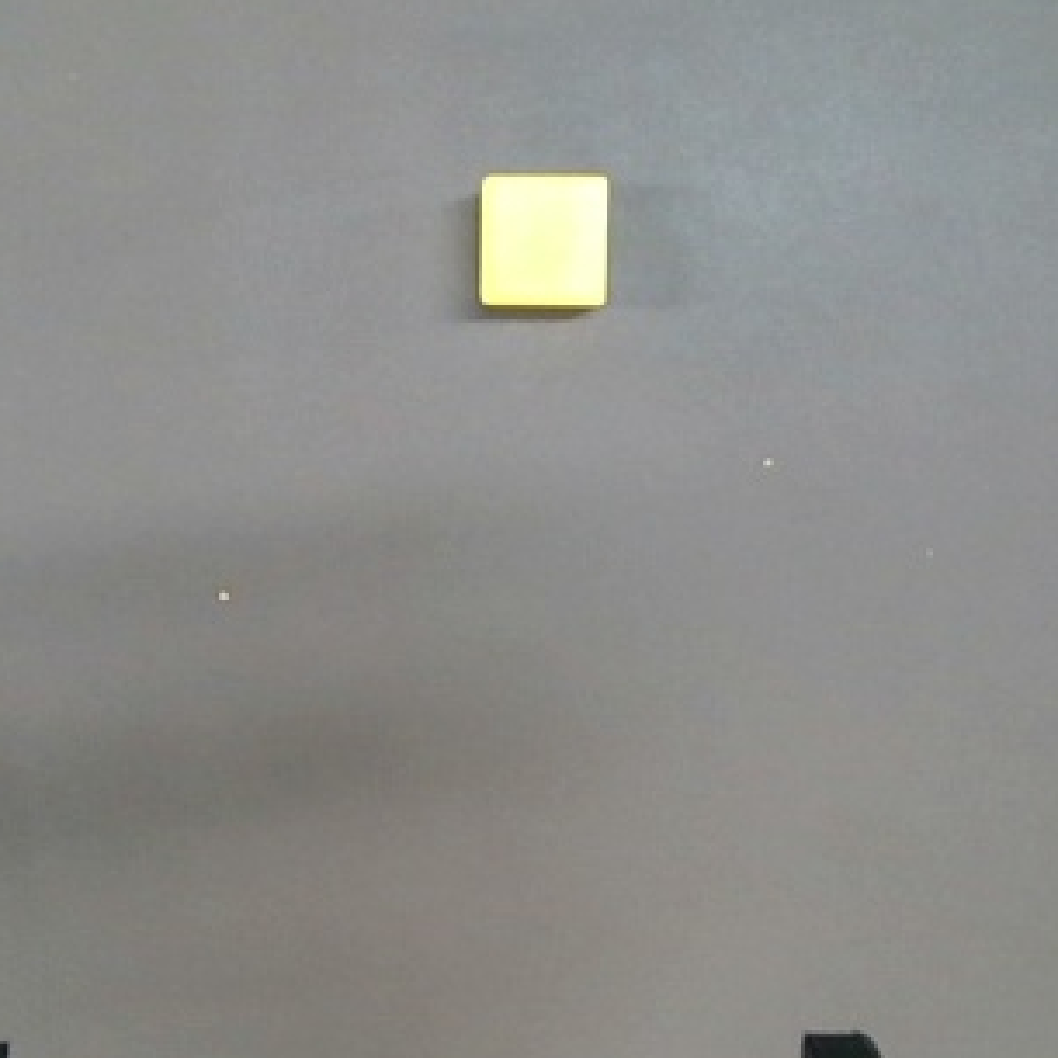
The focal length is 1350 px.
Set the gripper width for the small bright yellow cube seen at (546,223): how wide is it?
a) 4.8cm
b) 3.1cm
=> a
